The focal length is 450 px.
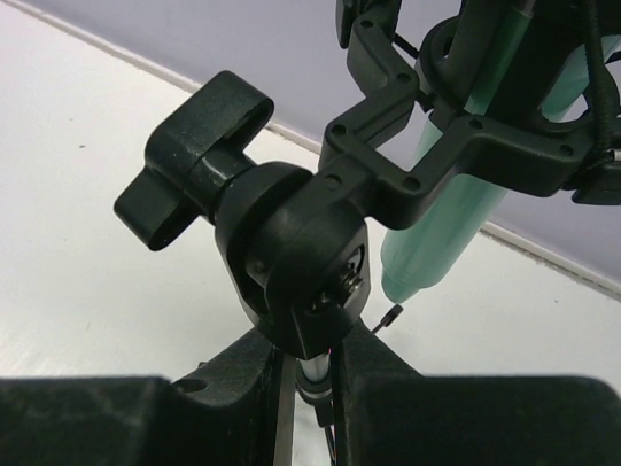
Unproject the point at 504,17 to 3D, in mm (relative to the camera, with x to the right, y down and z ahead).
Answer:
(52, -58, 118)

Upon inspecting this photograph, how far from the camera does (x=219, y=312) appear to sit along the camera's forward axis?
1.247ft

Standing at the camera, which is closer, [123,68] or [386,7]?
[386,7]

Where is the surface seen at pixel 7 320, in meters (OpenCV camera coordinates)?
(-0.228, 0.066, 0.347)

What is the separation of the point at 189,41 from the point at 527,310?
44.8 cm

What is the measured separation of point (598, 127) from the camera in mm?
117

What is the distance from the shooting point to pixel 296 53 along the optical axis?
0.445 m

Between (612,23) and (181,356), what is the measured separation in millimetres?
338

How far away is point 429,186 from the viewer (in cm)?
11.2

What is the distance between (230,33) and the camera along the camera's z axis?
46.0cm

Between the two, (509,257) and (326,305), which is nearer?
(326,305)

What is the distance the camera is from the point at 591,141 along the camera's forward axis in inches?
4.70

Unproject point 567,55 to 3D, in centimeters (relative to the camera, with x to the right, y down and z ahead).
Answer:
(6.9, -4.8, 11.8)

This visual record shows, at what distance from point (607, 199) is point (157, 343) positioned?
1.066 feet

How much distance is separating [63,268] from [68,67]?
245 mm

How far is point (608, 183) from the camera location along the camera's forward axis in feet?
0.397

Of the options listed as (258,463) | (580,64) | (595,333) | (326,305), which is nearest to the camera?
(258,463)

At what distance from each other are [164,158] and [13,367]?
0.316 metres

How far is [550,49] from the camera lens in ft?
0.388

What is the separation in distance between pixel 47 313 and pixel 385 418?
38.8 centimetres

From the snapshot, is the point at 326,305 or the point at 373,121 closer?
the point at 326,305

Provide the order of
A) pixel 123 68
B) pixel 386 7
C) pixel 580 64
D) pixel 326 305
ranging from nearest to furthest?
pixel 326 305 < pixel 580 64 < pixel 386 7 < pixel 123 68

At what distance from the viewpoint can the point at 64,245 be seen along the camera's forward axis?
388 millimetres
